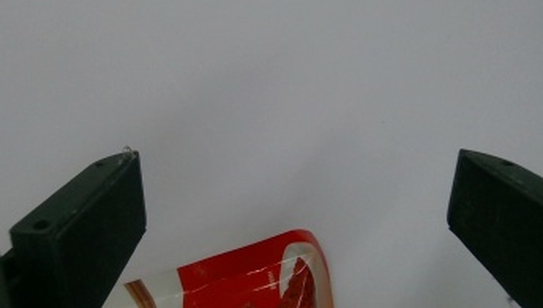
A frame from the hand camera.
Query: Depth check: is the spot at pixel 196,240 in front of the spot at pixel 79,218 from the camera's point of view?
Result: No
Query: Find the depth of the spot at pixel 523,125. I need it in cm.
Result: Approx. 18.5 cm
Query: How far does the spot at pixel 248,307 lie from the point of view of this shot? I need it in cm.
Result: Approx. 12.8 cm
